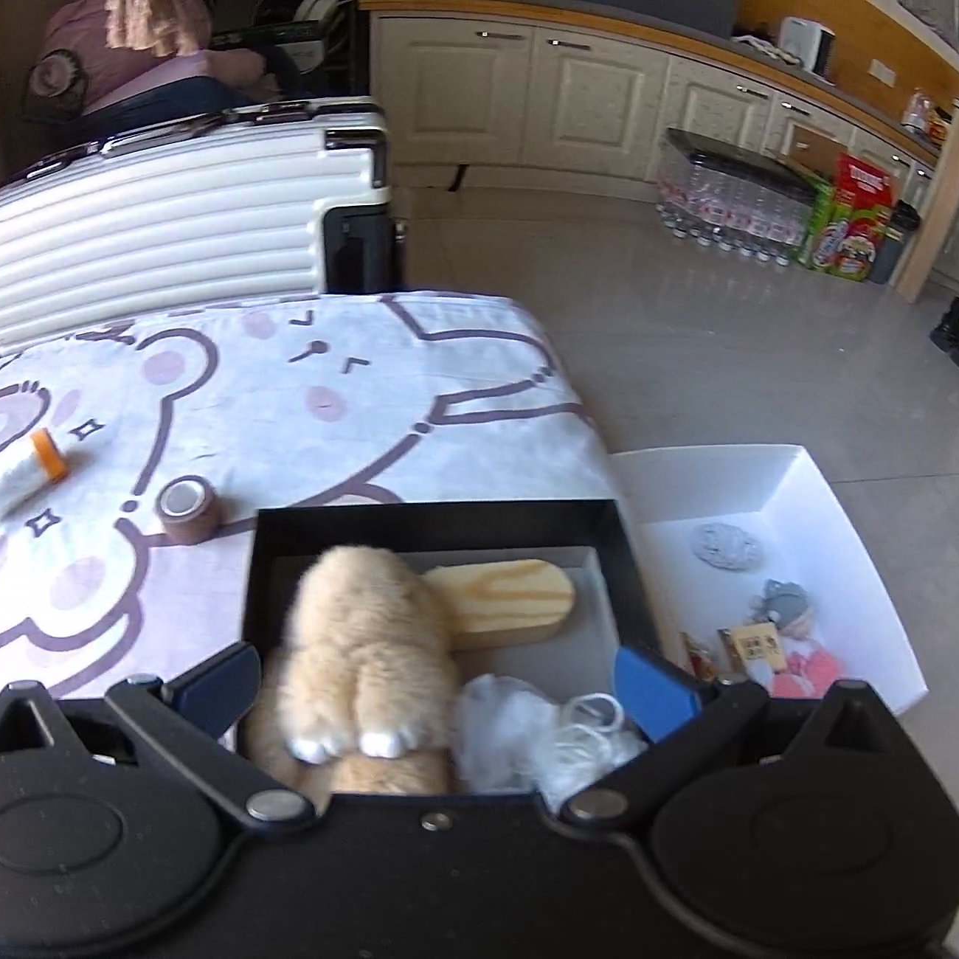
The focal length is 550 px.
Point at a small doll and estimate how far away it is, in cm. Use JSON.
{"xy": [791, 641], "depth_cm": 48.6}
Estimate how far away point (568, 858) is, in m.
0.048
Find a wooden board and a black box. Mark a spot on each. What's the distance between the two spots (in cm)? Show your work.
Wooden board: pixel (510, 598), depth: about 30.7 cm
Black box: pixel (275, 575), depth: about 28.7 cm
Gap across the image: about 13.0 cm
Depth gap = 30.7 - 28.7 = 2.0 cm
Straight-line distance = sqrt(gap across the image^2 + depth gap^2) = sqrt(13.0^2 + 2.0^2) = 13.2 cm
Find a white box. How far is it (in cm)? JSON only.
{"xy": [828, 501], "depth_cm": 48.6}
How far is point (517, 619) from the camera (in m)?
0.300
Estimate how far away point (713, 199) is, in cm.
102.0
